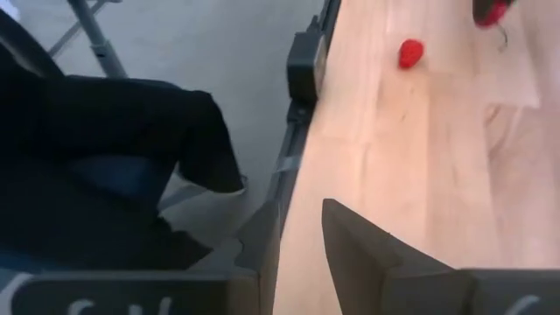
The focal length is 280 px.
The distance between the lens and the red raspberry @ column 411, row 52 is 28cm.
